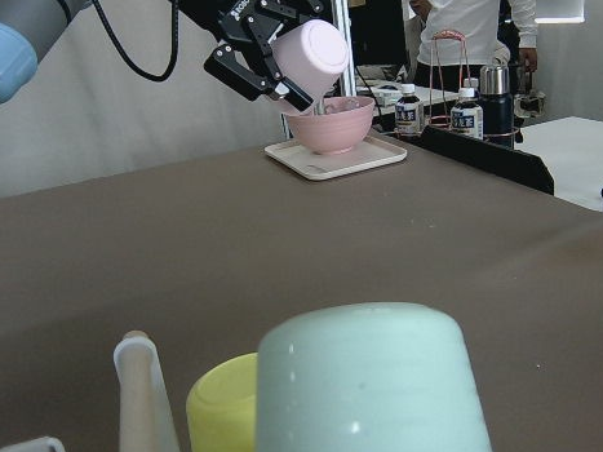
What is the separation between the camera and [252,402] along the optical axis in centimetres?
26.8

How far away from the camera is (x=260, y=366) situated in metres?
0.141

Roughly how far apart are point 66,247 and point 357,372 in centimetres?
92.0

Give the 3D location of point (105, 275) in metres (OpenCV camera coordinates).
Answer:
(-0.268, 0.067, 0.836)

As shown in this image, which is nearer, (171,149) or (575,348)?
(575,348)

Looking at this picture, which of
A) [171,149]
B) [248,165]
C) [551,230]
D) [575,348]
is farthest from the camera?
[171,149]

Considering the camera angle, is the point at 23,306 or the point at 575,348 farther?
the point at 23,306

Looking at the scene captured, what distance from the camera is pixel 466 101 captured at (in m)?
1.173

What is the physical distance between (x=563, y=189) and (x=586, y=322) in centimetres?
67.8

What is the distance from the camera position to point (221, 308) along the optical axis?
70.2cm

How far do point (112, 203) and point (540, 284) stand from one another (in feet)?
2.628

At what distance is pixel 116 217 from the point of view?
41.97 inches

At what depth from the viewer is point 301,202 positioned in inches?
39.64

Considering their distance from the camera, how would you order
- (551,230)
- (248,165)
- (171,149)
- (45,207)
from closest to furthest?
(551,230)
(45,207)
(248,165)
(171,149)

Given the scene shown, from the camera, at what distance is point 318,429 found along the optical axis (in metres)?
0.120

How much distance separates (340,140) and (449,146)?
22.6cm

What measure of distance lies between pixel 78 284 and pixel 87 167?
1.157 metres

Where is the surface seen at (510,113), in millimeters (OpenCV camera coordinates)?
(434, -234, 1208)

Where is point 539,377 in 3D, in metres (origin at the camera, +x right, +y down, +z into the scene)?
(0.201, 0.128, 0.503)

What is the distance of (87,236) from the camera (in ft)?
3.257

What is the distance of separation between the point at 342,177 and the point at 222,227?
27.4 cm

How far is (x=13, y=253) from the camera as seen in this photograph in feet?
3.155
